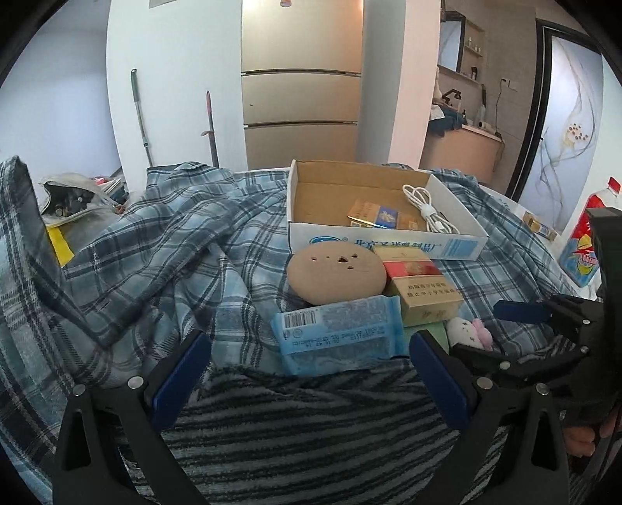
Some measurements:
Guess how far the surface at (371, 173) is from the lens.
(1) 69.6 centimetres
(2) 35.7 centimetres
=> (2) 35.7 centimetres
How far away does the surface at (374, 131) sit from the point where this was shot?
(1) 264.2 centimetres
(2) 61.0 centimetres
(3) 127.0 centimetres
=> (3) 127.0 centimetres
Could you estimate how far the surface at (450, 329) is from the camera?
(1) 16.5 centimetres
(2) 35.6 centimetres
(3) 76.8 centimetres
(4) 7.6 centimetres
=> (1) 16.5 centimetres
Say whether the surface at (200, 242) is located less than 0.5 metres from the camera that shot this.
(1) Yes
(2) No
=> (1) Yes
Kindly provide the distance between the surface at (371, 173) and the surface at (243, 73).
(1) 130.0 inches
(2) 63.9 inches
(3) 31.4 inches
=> (3) 31.4 inches
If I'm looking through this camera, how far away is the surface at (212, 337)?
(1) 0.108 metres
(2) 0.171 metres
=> (2) 0.171 metres
